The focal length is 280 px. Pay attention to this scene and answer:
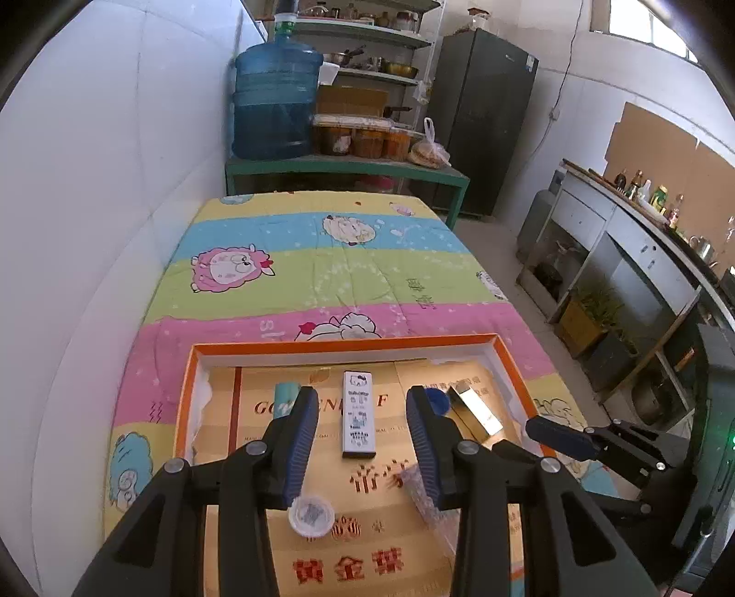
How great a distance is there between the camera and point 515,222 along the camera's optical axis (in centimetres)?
191.5

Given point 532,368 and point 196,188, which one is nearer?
point 532,368

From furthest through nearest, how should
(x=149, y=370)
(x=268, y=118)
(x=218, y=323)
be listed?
(x=268, y=118)
(x=218, y=323)
(x=149, y=370)

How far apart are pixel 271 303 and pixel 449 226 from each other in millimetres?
893

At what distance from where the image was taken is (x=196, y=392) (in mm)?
204

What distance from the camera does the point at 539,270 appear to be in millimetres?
1320

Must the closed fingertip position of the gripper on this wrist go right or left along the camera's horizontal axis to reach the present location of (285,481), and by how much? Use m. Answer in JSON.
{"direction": "left", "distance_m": 0.022}

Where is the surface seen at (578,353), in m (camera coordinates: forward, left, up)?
(1.038, -1.002, -0.153)

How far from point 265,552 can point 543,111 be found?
2.463 m

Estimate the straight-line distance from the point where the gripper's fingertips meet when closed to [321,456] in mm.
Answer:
98

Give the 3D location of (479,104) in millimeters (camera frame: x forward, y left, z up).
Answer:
(1328, -756, 1426)

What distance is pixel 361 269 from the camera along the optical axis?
37.8 cm

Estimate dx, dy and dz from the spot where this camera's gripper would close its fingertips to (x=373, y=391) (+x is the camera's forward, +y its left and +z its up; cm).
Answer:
(11.7, -0.8, -2.8)

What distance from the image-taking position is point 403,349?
26.4 cm

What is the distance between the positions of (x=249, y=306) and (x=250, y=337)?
0.048 m

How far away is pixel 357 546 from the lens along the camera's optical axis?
15.1 cm

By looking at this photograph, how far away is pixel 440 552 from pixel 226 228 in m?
0.511

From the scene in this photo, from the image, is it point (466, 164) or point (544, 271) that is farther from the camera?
point (466, 164)

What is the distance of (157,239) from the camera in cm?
31.1

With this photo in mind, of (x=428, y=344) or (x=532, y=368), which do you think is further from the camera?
(x=532, y=368)

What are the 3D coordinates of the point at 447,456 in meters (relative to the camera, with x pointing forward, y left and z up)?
(0.076, -0.025, -0.041)

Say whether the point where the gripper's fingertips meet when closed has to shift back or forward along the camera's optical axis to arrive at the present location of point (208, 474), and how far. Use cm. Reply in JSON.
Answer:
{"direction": "back", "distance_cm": 6.2}

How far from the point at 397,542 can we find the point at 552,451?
0.152m

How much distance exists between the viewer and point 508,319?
1.169 feet

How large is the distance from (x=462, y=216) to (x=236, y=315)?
2.096 m

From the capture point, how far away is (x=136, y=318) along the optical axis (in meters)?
0.254

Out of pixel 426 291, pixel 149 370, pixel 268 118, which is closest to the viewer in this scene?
pixel 149 370
